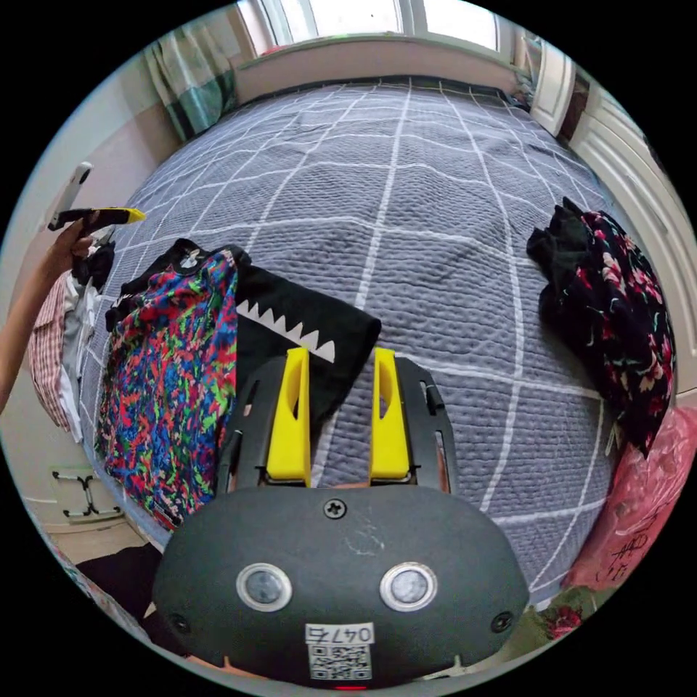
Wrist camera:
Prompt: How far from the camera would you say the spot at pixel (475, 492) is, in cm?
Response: 13.6 centimeters

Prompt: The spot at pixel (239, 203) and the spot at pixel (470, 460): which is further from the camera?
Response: the spot at pixel (239, 203)

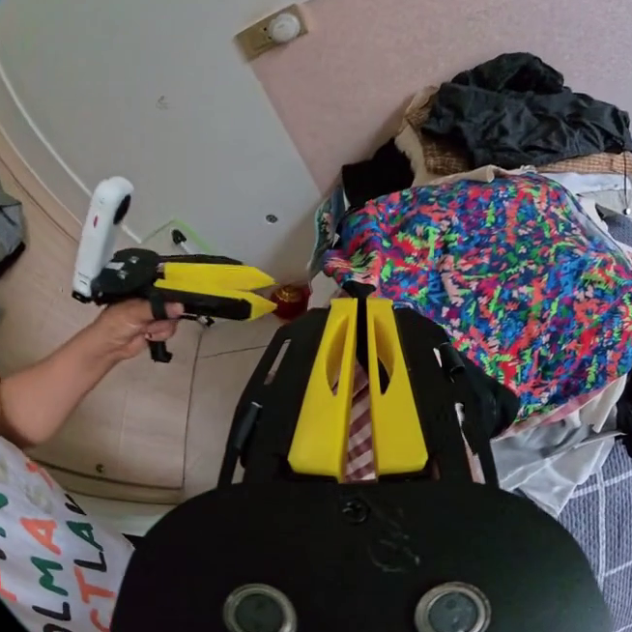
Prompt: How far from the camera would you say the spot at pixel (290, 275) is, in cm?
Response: 117.9 centimeters

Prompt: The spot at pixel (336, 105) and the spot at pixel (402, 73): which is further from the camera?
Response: the spot at pixel (336, 105)

